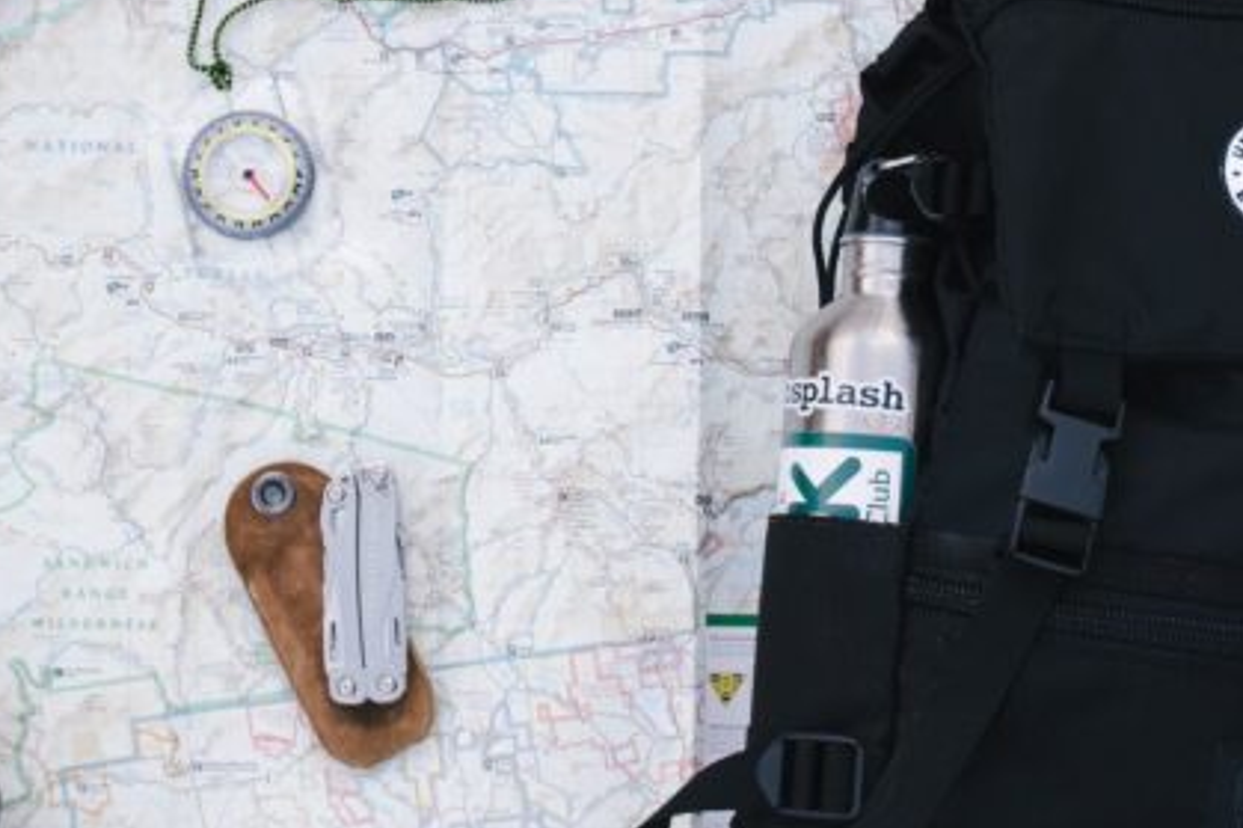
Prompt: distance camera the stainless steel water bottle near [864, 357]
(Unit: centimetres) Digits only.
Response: 106.5

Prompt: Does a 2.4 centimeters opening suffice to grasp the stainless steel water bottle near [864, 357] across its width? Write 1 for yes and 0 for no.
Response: 0

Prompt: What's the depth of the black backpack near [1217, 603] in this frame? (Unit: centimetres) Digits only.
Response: 102.2

